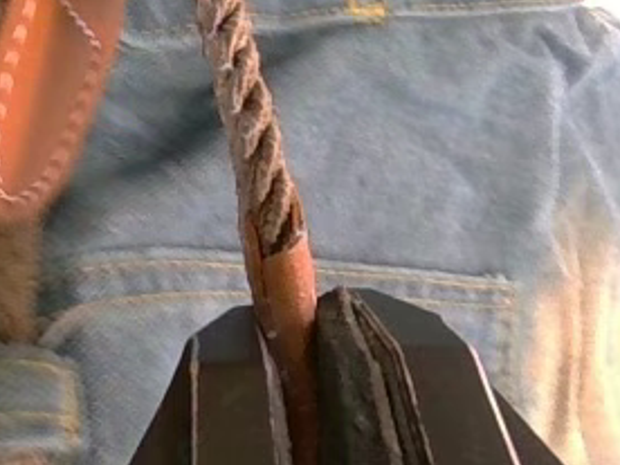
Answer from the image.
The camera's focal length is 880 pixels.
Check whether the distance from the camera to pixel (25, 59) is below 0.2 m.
yes
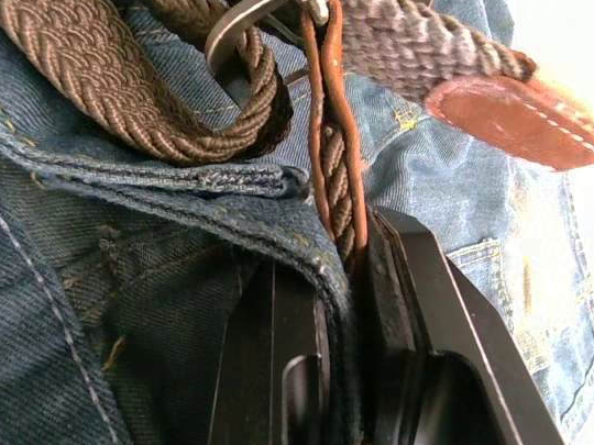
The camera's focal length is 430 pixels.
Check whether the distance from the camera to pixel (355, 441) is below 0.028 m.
no
